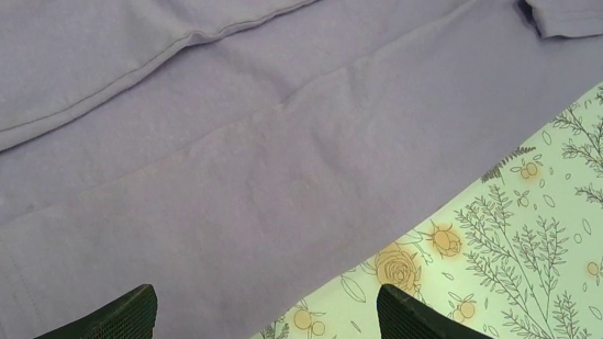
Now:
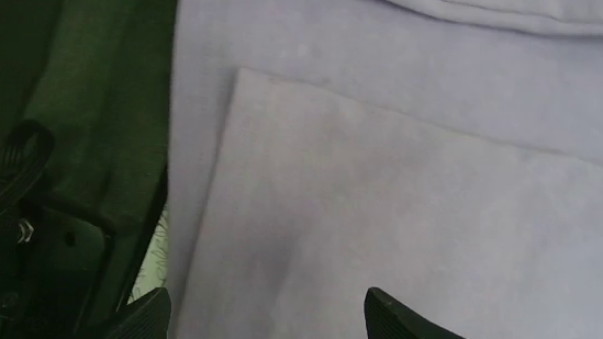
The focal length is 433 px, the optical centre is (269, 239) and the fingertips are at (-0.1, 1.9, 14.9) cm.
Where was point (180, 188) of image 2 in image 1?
out of view
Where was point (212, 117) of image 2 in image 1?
out of view
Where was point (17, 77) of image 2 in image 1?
out of view
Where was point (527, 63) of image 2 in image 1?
[145, 101]
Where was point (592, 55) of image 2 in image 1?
[179, 69]
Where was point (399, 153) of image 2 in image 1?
[107, 211]
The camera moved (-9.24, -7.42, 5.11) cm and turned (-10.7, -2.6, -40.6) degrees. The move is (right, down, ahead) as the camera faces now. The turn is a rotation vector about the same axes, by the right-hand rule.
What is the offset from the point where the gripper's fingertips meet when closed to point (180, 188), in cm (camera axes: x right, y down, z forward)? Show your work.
In image 1: out of view, so can't triangulate
Estimated depth ≈ 18.6 cm
Right of the camera = (x - centre x) · depth / focal length = (180 - 269) · 18.6 / 433 = -3.8 cm
Down from the camera = (y - centre y) · depth / focal length = (188 - 239) · 18.6 / 433 = -2.2 cm
From the fingertips = (right, down, depth) - fingertips = (-3.8, -2.2, 18.6) - (-0.1, 1.9, 14.9) = (-3.7, -4.1, 3.7) cm
Between the fingers? no
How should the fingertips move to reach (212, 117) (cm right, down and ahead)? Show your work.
In image 1: out of view, so can't triangulate
Estimated depth ≈ 18.4 cm
Right of the camera = (x - centre x) · depth / focal length = (212 - 269) · 18.4 / 433 = -2.4 cm
Down from the camera = (y - centre y) · depth / focal length = (117 - 239) · 18.4 / 433 = -5.2 cm
From the fingertips = (right, down, depth) - fingertips = (-2.4, -5.2, 18.4) - (-0.1, 1.9, 14.9) = (-2.3, -7.1, 3.5) cm
Between the fingers? no
